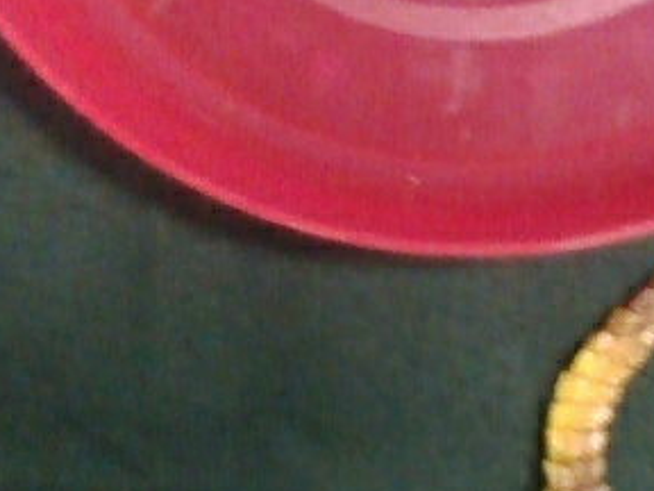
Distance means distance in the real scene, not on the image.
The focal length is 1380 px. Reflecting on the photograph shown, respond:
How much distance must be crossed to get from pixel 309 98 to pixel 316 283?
0.029 meters

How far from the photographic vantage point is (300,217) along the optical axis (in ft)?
0.675

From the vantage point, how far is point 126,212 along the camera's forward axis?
227 mm

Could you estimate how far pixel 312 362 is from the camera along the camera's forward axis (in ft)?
0.733

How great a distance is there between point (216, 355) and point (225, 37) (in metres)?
0.051

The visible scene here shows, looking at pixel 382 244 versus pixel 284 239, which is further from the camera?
pixel 284 239

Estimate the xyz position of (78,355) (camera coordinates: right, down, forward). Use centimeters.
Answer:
(-4.0, 1.8, 22.6)

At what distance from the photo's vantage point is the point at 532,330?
0.221 m

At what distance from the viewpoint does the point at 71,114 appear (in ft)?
0.749

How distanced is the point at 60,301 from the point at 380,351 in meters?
0.053

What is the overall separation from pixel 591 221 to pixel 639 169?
0.048 ft

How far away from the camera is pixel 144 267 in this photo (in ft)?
0.742

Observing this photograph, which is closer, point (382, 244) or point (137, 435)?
point (382, 244)

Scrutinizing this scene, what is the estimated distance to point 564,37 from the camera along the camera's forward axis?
0.730 feet

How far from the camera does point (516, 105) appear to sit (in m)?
0.222

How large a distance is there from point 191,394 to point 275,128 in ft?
0.148

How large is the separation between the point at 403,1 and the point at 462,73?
15mm

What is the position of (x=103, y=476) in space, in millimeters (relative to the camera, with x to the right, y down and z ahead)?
(-36, 38, 224)

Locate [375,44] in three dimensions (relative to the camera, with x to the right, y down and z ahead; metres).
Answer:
(0.008, -0.032, 0.224)

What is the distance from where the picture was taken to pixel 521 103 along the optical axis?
0.729 feet
